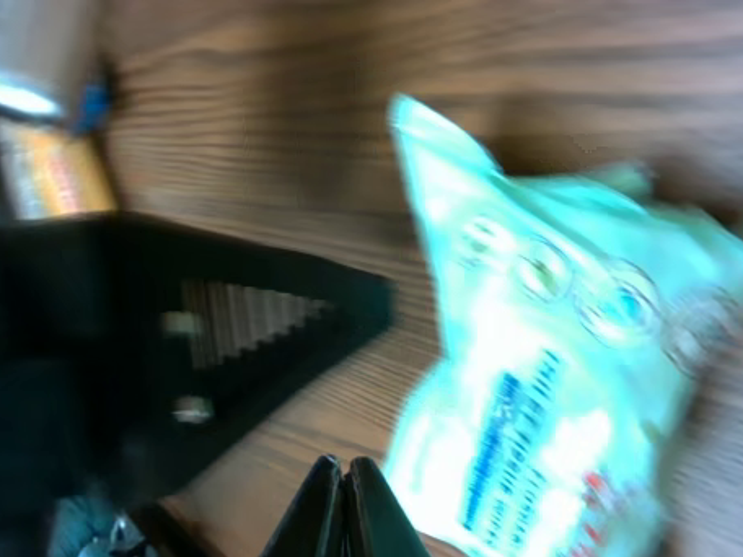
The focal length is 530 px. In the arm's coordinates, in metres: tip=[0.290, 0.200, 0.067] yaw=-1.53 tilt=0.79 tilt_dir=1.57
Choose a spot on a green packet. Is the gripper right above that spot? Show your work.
Green packet: pixel (598, 284)
Going straight down, the gripper lands at: (479, 387)
Gap right in the image ~ 0.019 m
Gap up in the image ~ 0.030 m
Image right, in the arm's axes = (cos(yaw), sin(yaw)) = (cos(-1.53), sin(-1.53)) = (0.041, -0.999)
Image up, in the arm's axes = (-sin(yaw), cos(yaw)) = (0.999, 0.041)
Move = gap right * image right + gap up * image up = 0.019 * (0.041, -0.999) + 0.030 * (0.999, 0.041) = (0.031, -0.018) m
New position = tip + move = (0.290, 0.200) + (0.031, -0.018) = (0.321, 0.182) m
Distance to move = sqrt(0.031**2 + (-0.018)**2) = 0.036 m
Lined up (within 0.02 m)? 0.036 >= 0.02, so no
